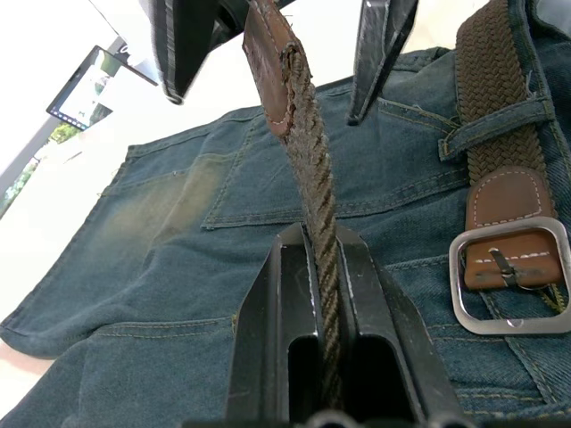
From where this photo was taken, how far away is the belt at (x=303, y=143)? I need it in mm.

The belt at (x=303, y=143) is at a depth of 73 mm.

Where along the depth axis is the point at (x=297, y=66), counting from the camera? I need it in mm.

The camera sees the point at (x=297, y=66) at a depth of 70 mm.

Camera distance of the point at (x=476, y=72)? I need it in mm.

The distance between the camera and the point at (x=476, y=72) comes out to 186 mm.

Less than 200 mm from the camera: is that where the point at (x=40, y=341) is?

No.

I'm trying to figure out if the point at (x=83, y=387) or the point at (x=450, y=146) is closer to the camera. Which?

Of the point at (x=450, y=146) and the point at (x=83, y=387), the one nearer the lens is the point at (x=450, y=146).

